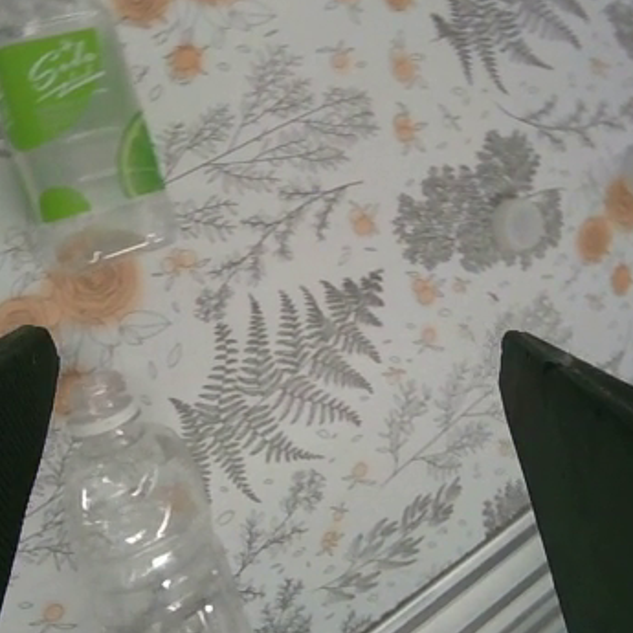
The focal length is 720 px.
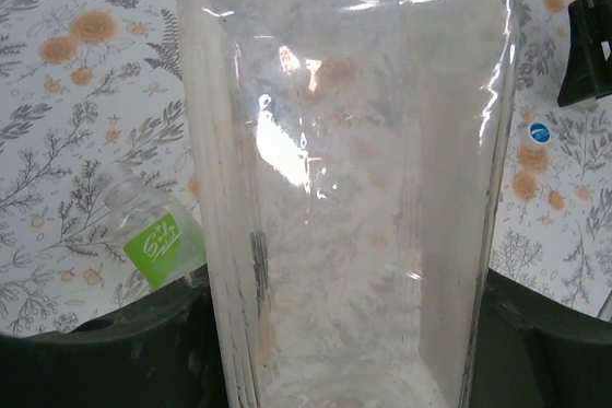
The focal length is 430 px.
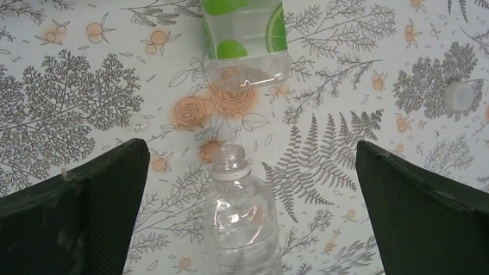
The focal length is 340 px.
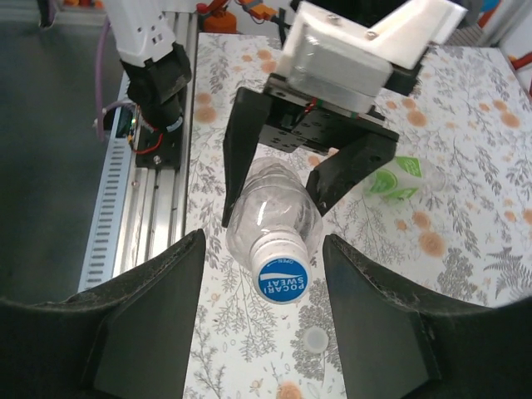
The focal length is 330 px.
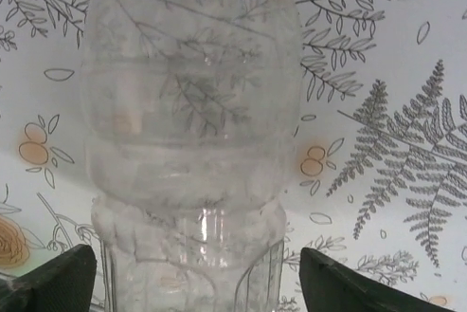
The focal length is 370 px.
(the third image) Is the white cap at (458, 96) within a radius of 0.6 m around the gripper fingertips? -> Yes.
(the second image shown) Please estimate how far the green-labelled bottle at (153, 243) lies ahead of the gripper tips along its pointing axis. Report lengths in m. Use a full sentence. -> The fingertips would draw even with the green-labelled bottle at (153, 243) after a forward move of 0.091 m.
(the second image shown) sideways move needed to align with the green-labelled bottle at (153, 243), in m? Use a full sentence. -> Relative to the jaws, the side-to-side position of the green-labelled bottle at (153, 243) is 0.145 m left.
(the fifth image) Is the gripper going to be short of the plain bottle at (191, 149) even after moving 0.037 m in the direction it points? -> No.
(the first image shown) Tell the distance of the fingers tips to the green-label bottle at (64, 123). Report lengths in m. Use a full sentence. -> The green-label bottle at (64, 123) lies roughly 0.177 m from the fingertips.
